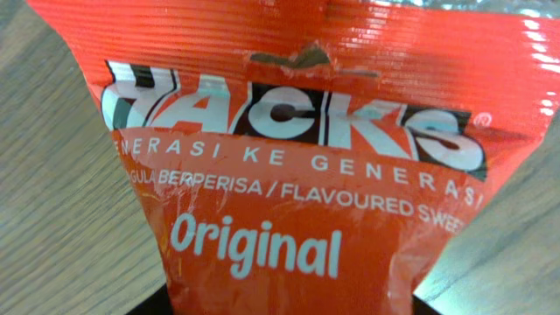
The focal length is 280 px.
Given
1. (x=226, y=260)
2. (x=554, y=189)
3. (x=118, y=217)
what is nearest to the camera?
(x=226, y=260)

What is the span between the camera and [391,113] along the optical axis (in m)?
0.088

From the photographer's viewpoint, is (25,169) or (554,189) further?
(25,169)

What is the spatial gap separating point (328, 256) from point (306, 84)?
0.054m

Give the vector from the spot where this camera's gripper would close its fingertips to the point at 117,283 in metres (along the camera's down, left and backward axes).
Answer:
(0.018, 0.066, -0.021)

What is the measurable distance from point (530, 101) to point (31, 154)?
0.175m

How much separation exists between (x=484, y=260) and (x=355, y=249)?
6.6 cm

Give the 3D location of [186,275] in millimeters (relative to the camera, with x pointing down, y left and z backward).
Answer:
(25, 19, -60)

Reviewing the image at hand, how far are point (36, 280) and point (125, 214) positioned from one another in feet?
0.181

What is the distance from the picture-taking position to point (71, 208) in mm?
113

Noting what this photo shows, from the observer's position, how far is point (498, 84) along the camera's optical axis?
8.4cm

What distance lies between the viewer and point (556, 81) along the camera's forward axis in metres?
0.082

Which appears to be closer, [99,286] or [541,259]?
[541,259]

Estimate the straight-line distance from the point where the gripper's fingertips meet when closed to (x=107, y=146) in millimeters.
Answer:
75

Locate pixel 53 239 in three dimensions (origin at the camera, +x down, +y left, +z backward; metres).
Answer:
(0.034, 0.093, -0.116)

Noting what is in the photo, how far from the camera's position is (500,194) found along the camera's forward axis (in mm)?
91

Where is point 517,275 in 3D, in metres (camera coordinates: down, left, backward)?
(0.040, -0.081, -0.095)

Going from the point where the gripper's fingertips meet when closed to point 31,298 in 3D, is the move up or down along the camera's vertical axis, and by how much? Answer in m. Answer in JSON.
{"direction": "down", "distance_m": 0.027}

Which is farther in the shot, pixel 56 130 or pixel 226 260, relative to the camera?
pixel 56 130

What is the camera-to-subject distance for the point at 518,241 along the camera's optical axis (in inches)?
3.66

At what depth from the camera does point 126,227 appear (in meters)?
0.111

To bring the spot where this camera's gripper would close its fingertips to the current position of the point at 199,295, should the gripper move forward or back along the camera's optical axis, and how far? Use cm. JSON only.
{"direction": "back", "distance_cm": 3.6}

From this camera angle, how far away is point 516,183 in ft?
0.295

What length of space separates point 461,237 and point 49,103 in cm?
15.6

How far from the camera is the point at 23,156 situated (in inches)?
4.39

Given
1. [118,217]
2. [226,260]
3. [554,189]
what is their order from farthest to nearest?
[118,217] > [554,189] > [226,260]

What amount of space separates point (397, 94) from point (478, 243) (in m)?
0.058
